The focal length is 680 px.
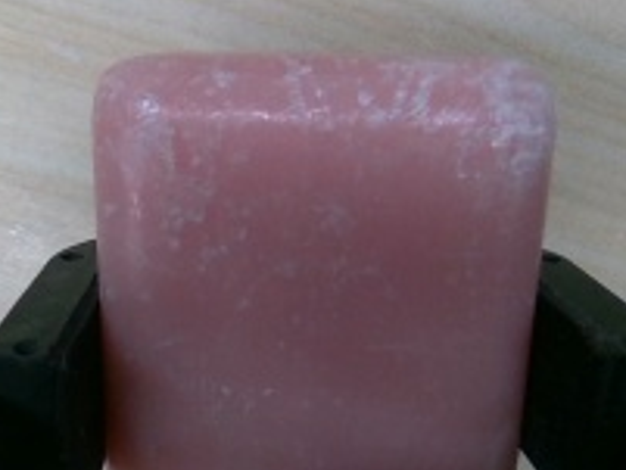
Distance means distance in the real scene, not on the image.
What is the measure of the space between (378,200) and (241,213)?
15 mm

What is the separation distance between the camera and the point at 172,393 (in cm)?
7.8

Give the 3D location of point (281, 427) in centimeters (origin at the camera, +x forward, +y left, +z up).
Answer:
(7.8, 0.4, -2.2)

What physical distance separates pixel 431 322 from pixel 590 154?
0.198ft

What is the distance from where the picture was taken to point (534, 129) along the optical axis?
73mm

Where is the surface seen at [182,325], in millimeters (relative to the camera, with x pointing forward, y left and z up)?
(76, 15, -10)

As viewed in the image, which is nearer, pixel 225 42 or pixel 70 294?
pixel 70 294

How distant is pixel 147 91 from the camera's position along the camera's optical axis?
0.231 ft

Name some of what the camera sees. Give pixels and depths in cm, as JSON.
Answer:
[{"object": "pink soap", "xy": [322, 340], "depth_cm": 7.6}]

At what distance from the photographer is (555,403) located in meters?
0.08

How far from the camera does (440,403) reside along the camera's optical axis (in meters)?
0.08

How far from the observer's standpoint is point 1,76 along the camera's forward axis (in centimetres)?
11.4

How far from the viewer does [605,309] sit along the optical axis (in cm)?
8.3

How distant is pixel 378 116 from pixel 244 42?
5.2cm

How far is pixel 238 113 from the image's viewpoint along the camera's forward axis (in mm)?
70

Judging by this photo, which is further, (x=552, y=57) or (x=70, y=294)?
(x=552, y=57)

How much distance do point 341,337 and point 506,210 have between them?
22 mm
